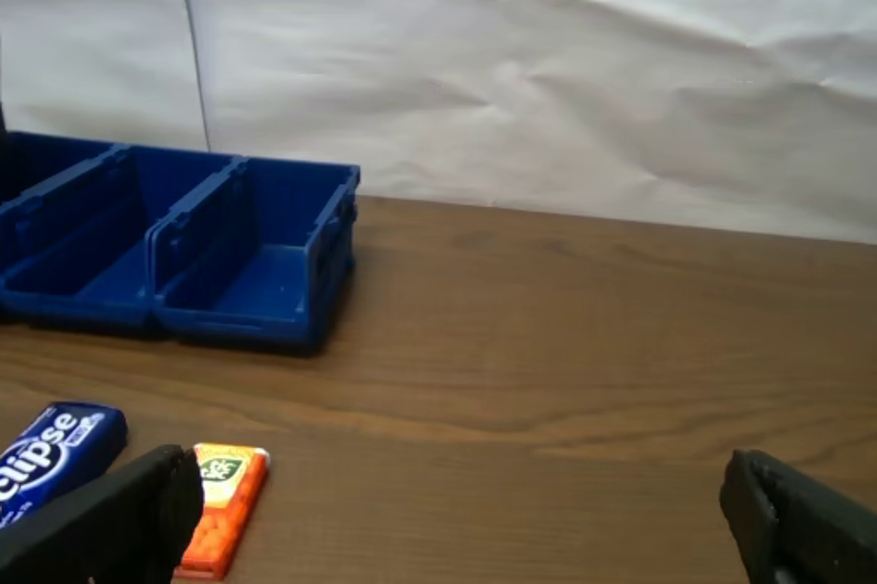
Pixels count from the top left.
1. Where does the blue pack located at (62,453) lie vertically with respect to the gripper's line of approach, according to the wrist camera? Answer in a sentence.
The up/down offset of the blue pack located at (62,453) from the tool axis, in the gripper frame, is 120 mm down.
2. gripper pushed 50 mm where it points... still short of the orange box located at (247,469)?
yes
3. If we only count the gripper's forward direction, how far is the blue pack located at (62,453) from the fingertips? Answer in a sentence.
The gripper's remaining advance to be level with the blue pack located at (62,453) is 113 mm.
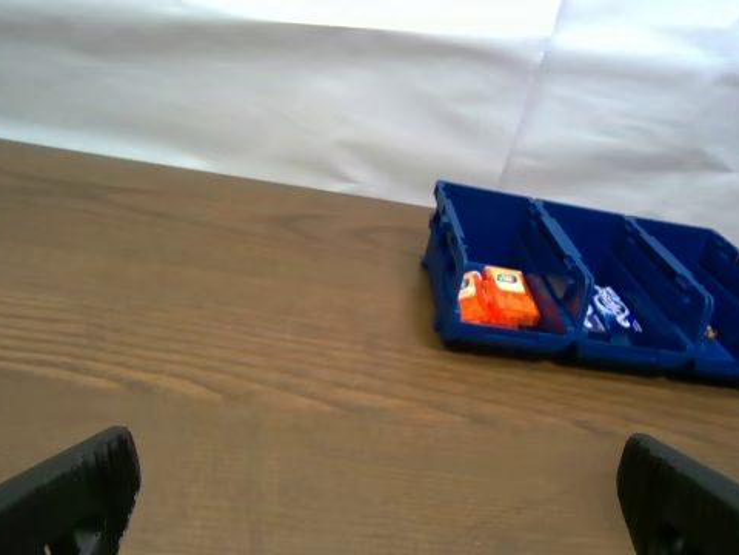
4. gripper pushed 380 mm where it points... still short of the blue three-compartment tray located at (688,282)?
no
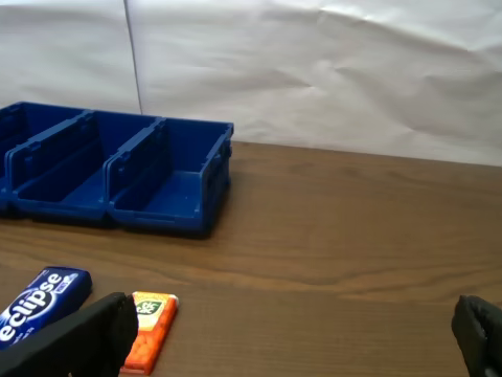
5. gripper pushed 200 mm where it points... still short of the blue pack located at (52,297)?
no
